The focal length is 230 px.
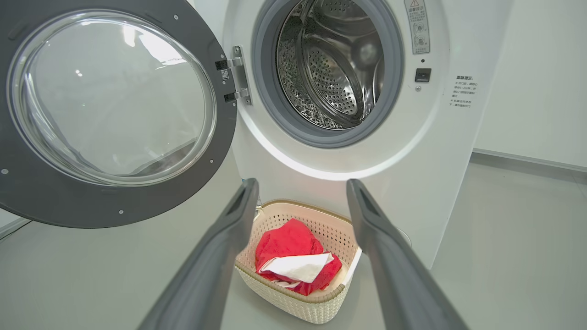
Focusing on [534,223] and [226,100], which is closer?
[226,100]

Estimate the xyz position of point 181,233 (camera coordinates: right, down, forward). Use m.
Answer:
(-0.349, 0.218, 0.715)

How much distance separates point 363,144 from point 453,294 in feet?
1.247

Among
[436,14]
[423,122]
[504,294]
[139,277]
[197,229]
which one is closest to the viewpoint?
[436,14]

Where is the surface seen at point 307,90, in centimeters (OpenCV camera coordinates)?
(5.1, -25.4, 77.7)

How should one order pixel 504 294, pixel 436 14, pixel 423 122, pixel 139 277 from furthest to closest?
pixel 139 277 > pixel 504 294 > pixel 423 122 > pixel 436 14

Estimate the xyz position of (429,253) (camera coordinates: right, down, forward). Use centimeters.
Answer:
(29.3, 18.9, 47.8)

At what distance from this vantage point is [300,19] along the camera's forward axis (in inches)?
25.74

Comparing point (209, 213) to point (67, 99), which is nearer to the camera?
point (67, 99)

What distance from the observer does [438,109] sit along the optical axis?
335mm

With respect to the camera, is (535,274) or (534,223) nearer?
(535,274)

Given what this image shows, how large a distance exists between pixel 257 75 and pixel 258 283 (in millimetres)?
419

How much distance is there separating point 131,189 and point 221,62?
0.964 ft

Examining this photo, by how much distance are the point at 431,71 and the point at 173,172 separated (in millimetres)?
466

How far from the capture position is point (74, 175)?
0.324m

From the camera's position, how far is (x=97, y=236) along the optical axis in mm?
737

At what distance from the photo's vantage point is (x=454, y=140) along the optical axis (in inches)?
13.57

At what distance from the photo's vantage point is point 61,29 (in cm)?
27.2

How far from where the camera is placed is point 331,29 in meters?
0.682

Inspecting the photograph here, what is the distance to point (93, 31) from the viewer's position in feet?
0.967

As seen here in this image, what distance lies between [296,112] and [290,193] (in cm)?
21.3

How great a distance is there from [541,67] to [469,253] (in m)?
0.589

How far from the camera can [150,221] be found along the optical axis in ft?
2.547
